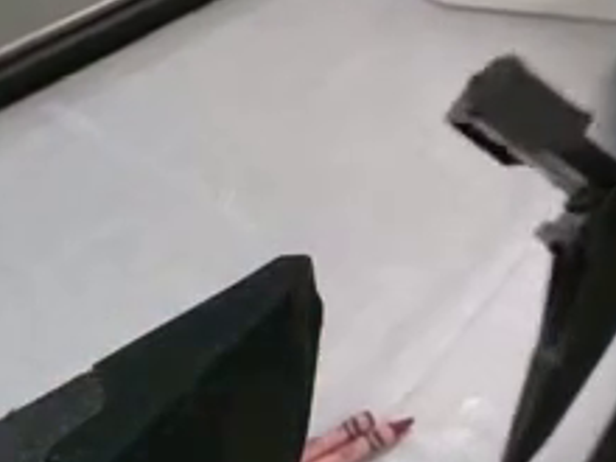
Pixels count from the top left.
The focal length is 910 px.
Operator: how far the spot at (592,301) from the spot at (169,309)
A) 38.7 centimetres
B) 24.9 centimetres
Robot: B) 24.9 centimetres
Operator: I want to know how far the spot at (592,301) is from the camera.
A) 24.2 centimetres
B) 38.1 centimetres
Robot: A) 24.2 centimetres
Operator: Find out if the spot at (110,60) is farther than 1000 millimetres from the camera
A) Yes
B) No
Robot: B) No
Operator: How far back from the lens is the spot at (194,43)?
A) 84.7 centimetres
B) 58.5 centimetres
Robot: B) 58.5 centimetres
